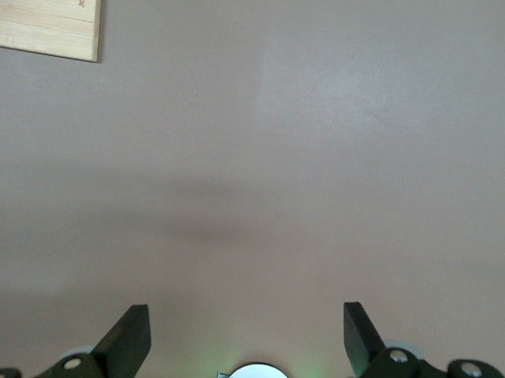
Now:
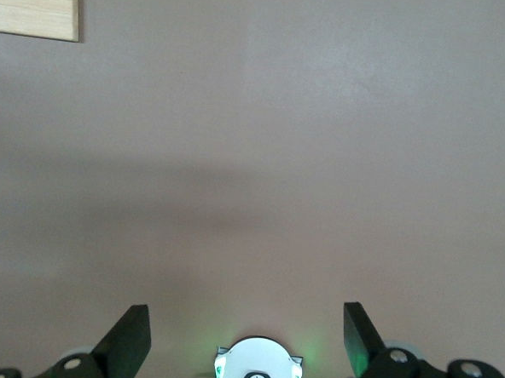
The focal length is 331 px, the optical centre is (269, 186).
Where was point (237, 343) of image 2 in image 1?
[238, 369]
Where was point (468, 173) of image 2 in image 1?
[474, 204]
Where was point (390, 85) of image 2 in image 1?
[400, 116]
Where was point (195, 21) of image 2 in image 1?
[213, 47]
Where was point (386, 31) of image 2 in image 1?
[398, 65]
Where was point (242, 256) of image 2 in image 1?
[247, 280]
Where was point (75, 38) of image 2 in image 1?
[94, 59]
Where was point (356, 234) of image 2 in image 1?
[363, 261]
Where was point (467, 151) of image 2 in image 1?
[474, 183]
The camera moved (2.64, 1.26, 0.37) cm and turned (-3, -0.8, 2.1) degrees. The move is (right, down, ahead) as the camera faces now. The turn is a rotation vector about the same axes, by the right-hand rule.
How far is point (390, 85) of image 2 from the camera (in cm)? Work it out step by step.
Same point in image 1: (400, 116)
Lens distortion: small
Without the rotation = (400, 116) rotated by (3, 0.8, -2.1) degrees = (404, 92)
Parallax in x = 404 - 390 = 14 px
Pixels from centre = 404 - 269 = 135 px
Depth = (focal length × move right - pixels from centre × move ahead) / parallax = (331 × 2.64 - 135 × 0.37) / 14 = (873.84 - 49.95) / 14 = 823.89 / 14 = 58.8 cm
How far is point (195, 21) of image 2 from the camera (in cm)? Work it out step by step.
Same point in image 1: (213, 47)
Lens distortion: small
Without the rotation = (213, 47) rotated by (3, 0.8, -2.1) degrees = (211, 29)
Parallax in x = 211 - 195 = 16 px
Pixels from centre = 211 - 269 = -58 px
Depth = (focal length × move right - pixels from centre × move ahead) / parallax = (331 × 2.64 - (-58) × 0.37) / 16 = (873.84 - (-21.46)) / 16 = 895.3 / 16 = 56.0 cm
